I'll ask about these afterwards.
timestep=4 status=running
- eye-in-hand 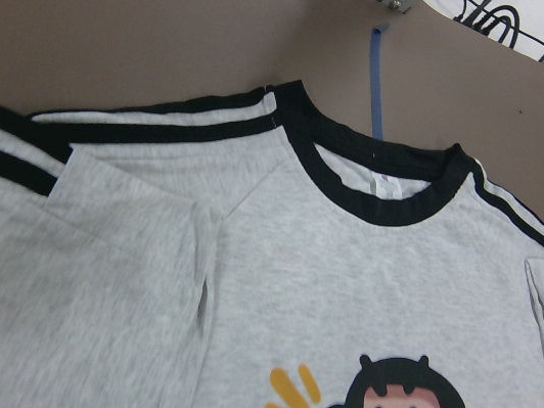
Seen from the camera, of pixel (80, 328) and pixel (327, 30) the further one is pixel (327, 30).
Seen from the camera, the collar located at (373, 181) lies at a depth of 34.7 cm.
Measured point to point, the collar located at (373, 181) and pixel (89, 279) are 20.6 cm apart.
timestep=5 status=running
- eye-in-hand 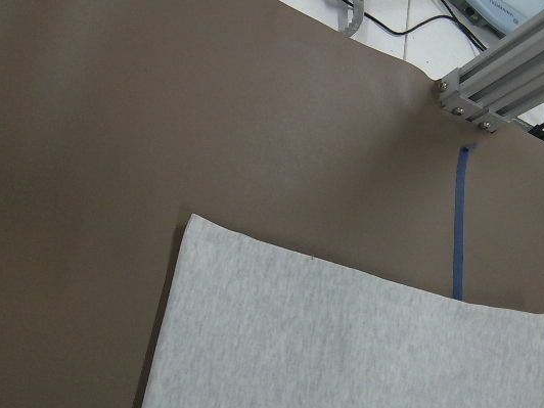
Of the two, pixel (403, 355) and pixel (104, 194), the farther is pixel (403, 355).
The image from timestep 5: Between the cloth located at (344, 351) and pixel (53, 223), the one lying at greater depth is the cloth located at (344, 351).
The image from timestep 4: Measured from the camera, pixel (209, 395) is 24.8 cm away.
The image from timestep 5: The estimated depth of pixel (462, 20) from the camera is 68.2 cm.
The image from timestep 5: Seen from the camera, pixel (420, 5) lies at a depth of 65.2 cm.
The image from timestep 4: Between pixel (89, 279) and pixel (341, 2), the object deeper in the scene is pixel (341, 2).
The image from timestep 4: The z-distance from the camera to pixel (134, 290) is 24.4 cm.
